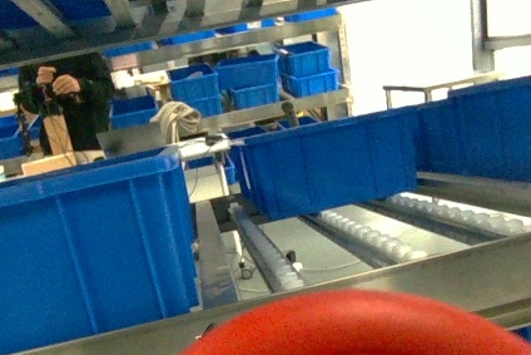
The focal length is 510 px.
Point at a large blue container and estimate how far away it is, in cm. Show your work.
Pixel: (335, 163)
Edge pixels: (319, 123), (335, 205)
Apparent size = √((335 − 319)² + (205 − 123)²) = 84 px
Real size ≈ 16.4 cm
Depth = focal length × real size / apparent size = 510 × 16.4 / 84 = 99.6 cm
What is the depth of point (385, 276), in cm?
48.9
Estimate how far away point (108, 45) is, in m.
1.145
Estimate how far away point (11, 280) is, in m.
0.445
